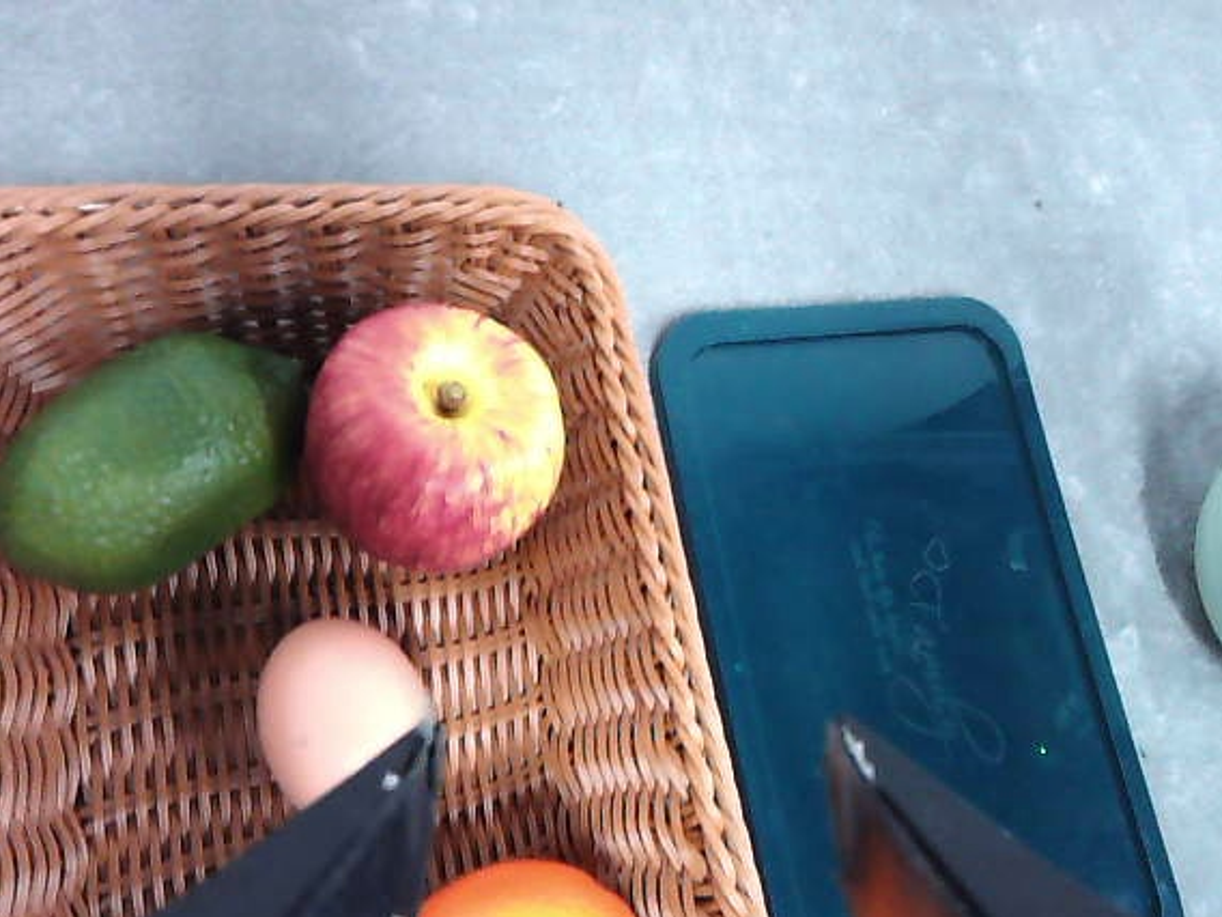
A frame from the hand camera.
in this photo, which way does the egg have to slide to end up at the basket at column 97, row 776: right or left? left
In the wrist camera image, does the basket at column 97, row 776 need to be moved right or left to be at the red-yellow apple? right
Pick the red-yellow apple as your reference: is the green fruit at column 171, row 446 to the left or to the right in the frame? left
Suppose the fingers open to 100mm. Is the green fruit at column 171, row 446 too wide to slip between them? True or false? false
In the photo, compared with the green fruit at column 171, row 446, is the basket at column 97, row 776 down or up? down
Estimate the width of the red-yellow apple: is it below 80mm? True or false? true
